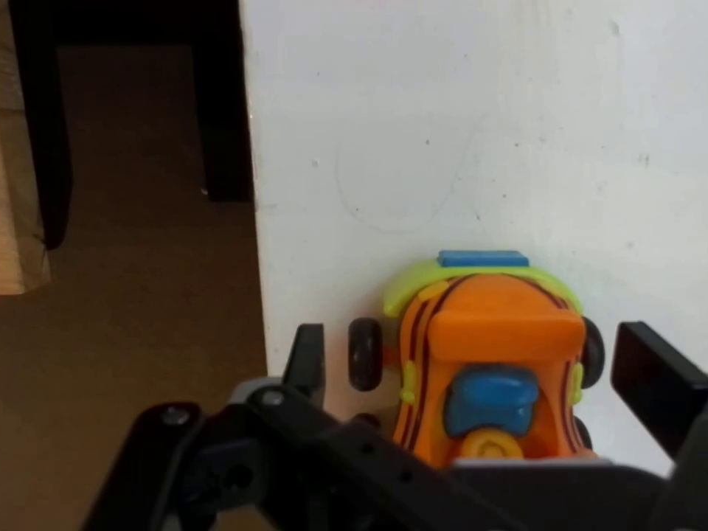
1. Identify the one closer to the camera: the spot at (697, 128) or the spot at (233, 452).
Should be the spot at (233, 452).
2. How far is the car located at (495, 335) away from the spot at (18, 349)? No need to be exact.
About 1058 millimeters, straight-line.
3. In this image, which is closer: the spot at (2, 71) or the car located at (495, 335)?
The car located at (495, 335), I think.
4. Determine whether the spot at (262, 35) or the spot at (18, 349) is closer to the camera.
The spot at (262, 35) is nearer the lens.
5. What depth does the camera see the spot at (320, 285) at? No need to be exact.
The spot at (320, 285) sits about 214 millimeters away.
